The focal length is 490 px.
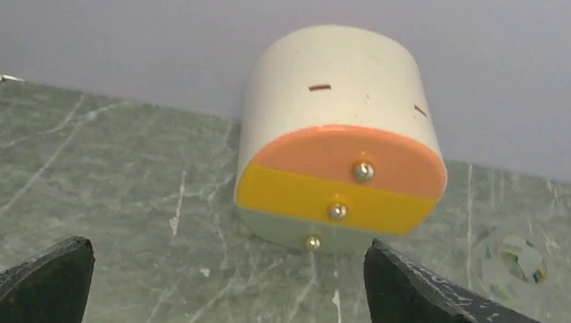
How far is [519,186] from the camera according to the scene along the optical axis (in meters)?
0.896

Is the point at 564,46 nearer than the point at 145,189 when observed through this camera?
No

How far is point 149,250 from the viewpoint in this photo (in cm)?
60.7

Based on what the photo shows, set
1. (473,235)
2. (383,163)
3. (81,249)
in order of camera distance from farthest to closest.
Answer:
(473,235) > (383,163) > (81,249)

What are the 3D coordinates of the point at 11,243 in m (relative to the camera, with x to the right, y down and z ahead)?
(-0.331, 0.099, 0.557)

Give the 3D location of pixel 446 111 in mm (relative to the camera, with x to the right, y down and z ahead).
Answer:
(252, -77, 796)

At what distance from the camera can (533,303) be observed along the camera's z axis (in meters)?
0.743

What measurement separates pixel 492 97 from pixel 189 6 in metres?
0.474

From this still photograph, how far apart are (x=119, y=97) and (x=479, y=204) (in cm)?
61.2

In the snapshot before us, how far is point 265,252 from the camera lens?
0.656m

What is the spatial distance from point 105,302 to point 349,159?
327 millimetres

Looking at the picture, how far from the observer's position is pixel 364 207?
568mm

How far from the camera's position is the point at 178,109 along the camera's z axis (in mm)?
767

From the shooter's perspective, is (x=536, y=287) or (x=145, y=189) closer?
(x=145, y=189)

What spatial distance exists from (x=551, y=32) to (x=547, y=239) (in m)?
0.347

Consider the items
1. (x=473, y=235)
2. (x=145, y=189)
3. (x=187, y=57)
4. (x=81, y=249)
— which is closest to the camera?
(x=81, y=249)

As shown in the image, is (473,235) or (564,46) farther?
(473,235)

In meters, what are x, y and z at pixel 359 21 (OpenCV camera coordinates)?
(0.097, -0.184, 0.667)

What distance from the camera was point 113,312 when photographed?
546mm

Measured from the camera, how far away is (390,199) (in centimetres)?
55.7

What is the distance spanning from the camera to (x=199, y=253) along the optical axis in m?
0.626

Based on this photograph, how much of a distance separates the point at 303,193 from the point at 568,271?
52.3cm

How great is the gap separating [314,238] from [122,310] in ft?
0.824
